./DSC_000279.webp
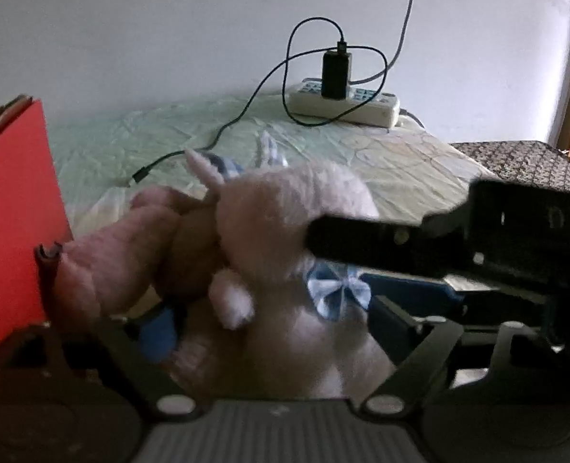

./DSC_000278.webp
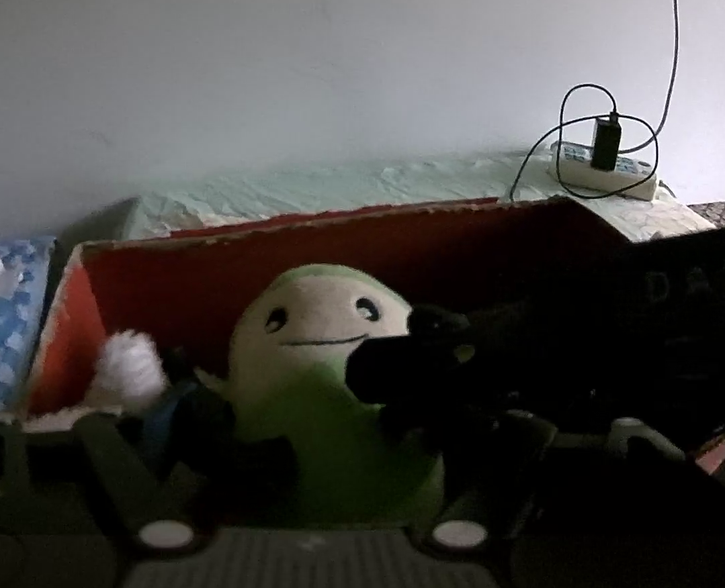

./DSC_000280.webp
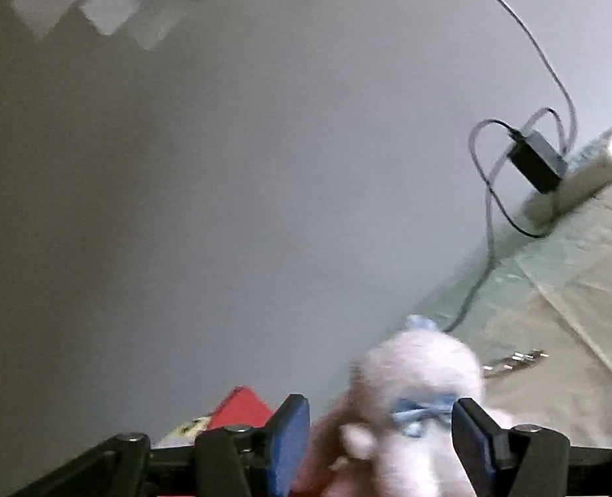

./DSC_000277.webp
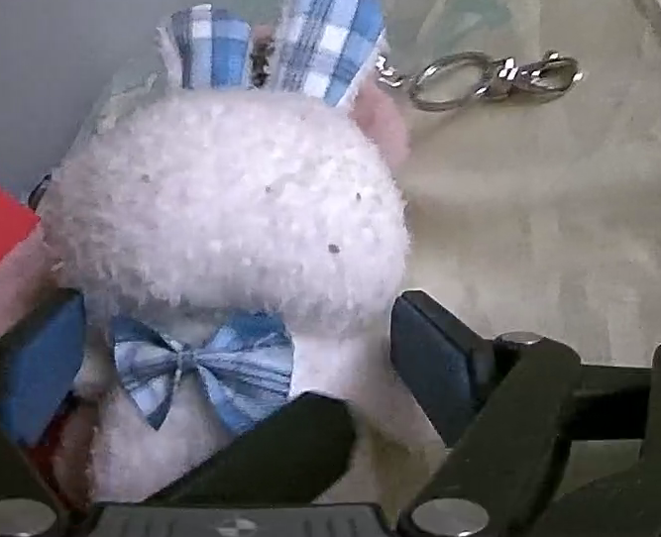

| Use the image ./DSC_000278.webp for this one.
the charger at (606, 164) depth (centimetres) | 63.1 |
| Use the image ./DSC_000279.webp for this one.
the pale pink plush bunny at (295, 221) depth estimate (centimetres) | 13.4 |
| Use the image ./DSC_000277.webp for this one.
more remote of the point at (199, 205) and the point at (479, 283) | point at (479, 283) |
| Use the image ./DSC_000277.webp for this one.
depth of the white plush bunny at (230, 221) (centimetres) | 12.3 |
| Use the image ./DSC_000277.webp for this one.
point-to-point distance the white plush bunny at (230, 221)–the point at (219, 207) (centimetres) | 0.3 |
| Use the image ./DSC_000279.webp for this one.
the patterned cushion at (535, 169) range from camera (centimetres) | 70.3 |
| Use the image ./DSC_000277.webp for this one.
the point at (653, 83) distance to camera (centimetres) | 16.1 |
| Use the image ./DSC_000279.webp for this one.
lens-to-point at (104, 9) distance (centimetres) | 41.9 |
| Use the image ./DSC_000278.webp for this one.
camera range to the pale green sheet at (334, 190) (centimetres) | 62.5 |
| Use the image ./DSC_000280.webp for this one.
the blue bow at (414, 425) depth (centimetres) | 24.6 |
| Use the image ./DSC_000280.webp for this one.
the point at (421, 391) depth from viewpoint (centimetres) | 25.3 |
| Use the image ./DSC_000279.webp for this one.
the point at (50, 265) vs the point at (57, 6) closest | point at (50, 265) |
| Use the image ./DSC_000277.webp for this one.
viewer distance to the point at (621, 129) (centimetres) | 16.3 |
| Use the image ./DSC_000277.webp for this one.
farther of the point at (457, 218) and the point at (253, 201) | point at (457, 218) |
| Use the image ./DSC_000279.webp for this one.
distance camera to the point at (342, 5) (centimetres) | 54.1 |
